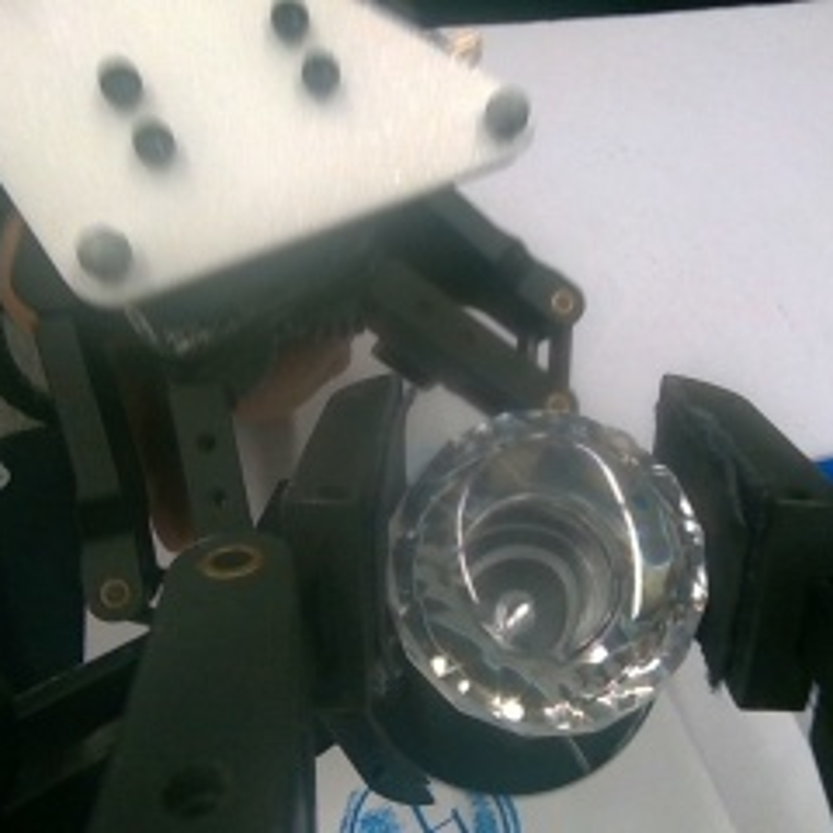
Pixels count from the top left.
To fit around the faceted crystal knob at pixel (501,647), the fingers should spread 3.3 cm.
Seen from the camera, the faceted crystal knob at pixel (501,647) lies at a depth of 7.8 cm.
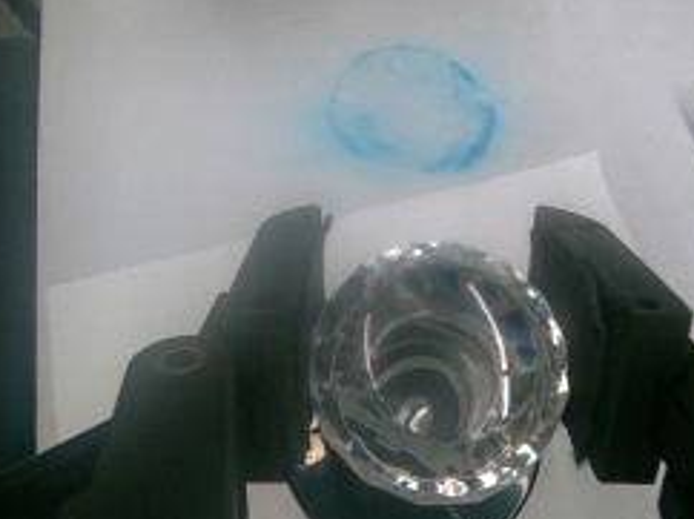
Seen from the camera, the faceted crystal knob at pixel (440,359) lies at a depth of 8.0 cm.
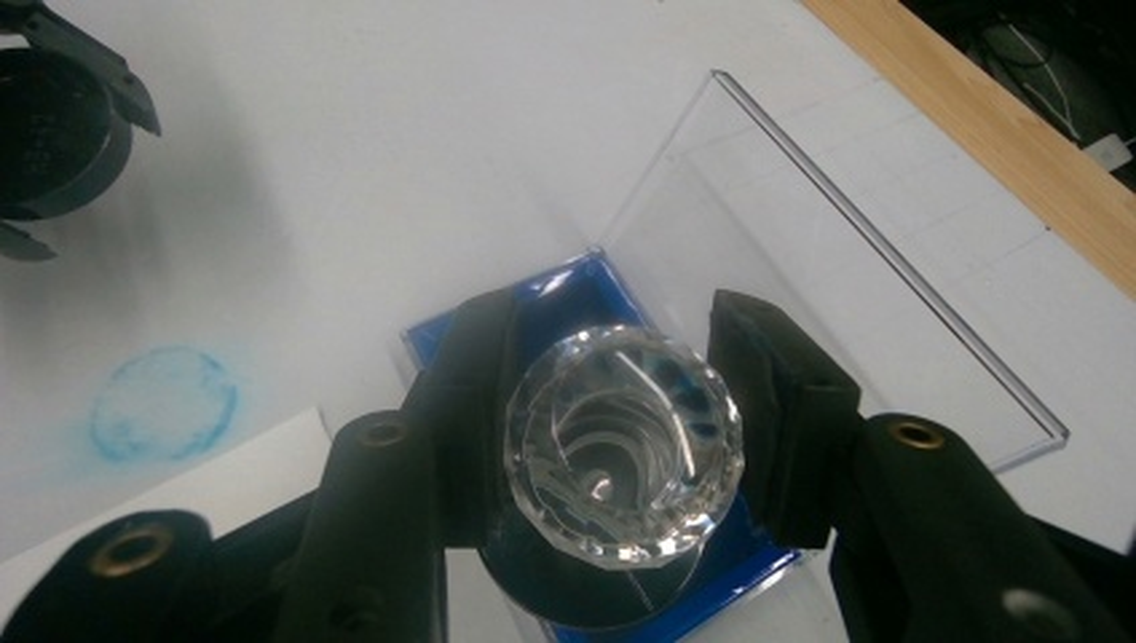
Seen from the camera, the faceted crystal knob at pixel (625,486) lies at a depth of 8.4 cm.
